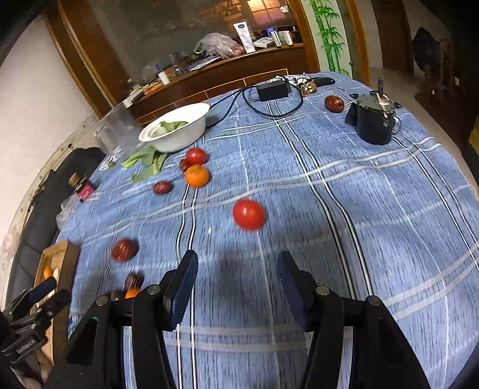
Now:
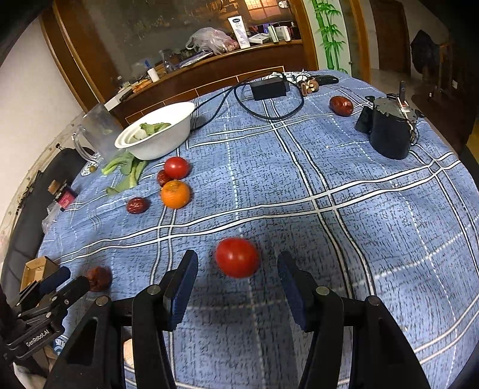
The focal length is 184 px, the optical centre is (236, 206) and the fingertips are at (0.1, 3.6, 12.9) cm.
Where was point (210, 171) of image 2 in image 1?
[225, 158]
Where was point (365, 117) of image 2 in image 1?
[352, 111]
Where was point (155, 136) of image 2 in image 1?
[175, 132]
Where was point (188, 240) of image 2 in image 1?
[208, 209]
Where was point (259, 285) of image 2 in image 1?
[265, 237]
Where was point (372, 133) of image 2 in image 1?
[358, 125]
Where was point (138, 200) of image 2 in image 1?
[163, 183]
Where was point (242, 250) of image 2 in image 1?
[253, 207]
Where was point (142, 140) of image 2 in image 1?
[164, 135]
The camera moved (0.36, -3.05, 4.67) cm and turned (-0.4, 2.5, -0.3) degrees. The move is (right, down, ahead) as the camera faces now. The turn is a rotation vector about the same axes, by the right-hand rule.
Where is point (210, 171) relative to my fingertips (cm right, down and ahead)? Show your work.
Match in image 1: (225, 158)
Lens distortion: small
Without the rotation = (225, 158) rotated by (0.4, -2.5, 0.3) degrees = (217, 156)
Parallax in y = 156 - 171 = -15 px
Pixels from centre = 156 - 206 = -50 px
Depth = (focal length · move down - pixels from centre · move ahead) / parallax = (184 · (-3.05) - (-50) · 4.67) / (-15) = (-561.2 - (-233.5)) / (-15) = -327.7 / (-15) = 21.8 cm
Right of the camera = (x - centre x) · depth / focal length = (210 - 236) · 21.8 / 184 = -3.1 cm
Down from the camera = (y - centre y) · depth / focal length = (171 - 206) · 21.8 / 184 = -4.1 cm
Offset = (right, down, depth) - fingertips = (-3.1, -4.1, 21.8) - (0.1, 3.6, 12.9) = (-3.2, -7.7, 8.9) cm
Between the fingers? no
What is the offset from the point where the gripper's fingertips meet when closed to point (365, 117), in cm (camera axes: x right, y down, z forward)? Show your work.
Match in image 1: (352, 111)
Lens distortion: too large to triangulate
Estimated depth ≈ 16.9 cm
Right of the camera ≈ 16.1 cm
Down from the camera ≈ -11.2 cm
Offset = (right, down, depth) - fingertips = (16.1, -11.2, 16.9) - (0.1, 3.6, 12.9) = (16.0, -14.8, 4.0) cm
Between the fingers? no
